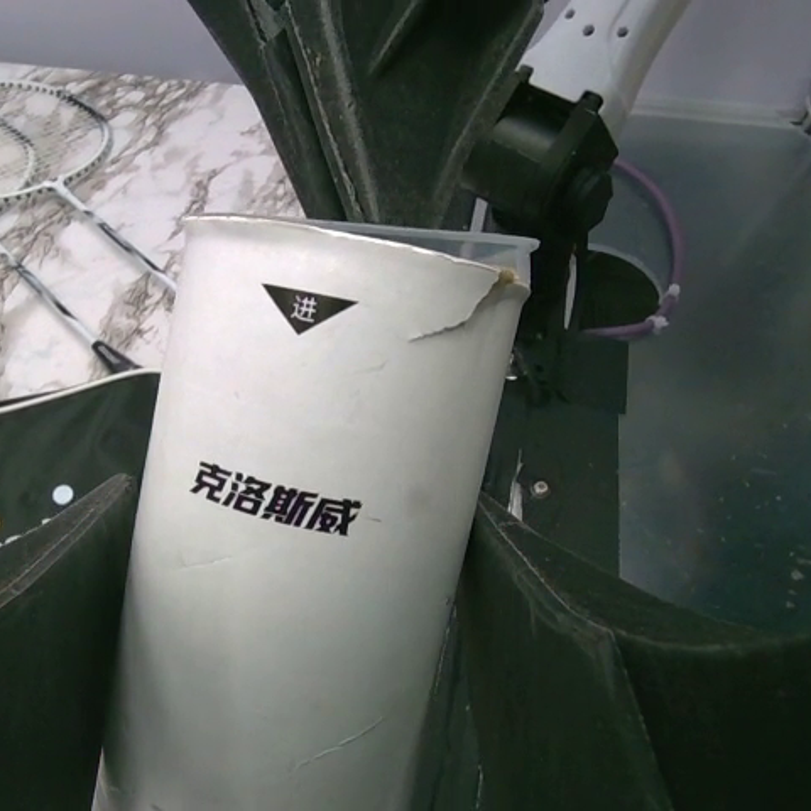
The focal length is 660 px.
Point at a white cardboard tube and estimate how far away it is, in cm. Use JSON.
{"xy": [338, 362], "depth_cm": 9.2}
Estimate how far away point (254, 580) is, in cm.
9.7
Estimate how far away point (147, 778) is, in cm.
10.7
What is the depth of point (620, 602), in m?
0.082
